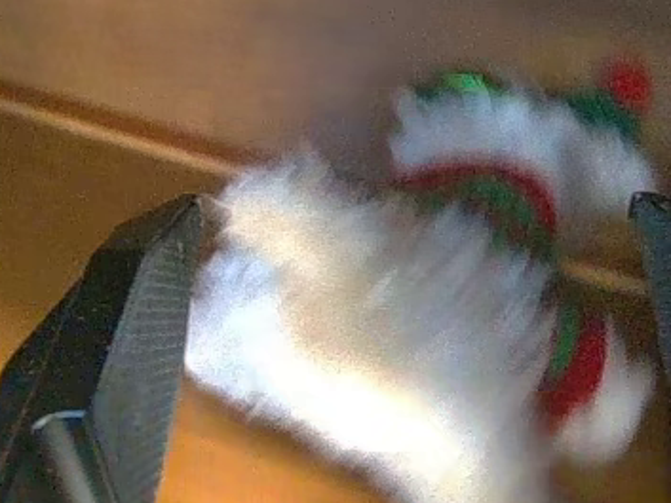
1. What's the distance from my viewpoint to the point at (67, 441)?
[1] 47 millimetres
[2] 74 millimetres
2
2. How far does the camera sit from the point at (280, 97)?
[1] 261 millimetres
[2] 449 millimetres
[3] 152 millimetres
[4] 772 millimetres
1
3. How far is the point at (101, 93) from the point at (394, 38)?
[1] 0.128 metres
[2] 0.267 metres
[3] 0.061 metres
1
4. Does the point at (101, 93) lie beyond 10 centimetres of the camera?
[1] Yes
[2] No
1
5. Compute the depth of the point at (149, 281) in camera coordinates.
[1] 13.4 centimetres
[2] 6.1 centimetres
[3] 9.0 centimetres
3
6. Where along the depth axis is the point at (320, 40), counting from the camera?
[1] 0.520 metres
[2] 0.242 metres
2
